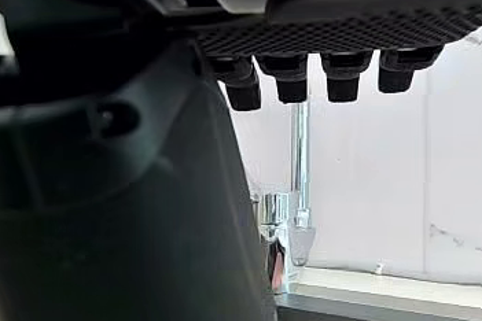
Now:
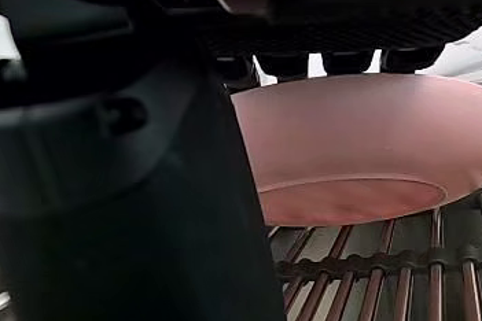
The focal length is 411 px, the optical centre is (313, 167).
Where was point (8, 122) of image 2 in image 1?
on the gripper
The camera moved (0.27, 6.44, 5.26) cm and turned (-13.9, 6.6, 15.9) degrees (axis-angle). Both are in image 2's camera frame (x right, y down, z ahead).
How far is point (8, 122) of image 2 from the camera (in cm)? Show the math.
Match in image 1: it moves with the camera, so can't triangulate
Estimated depth ≈ 4.3 cm
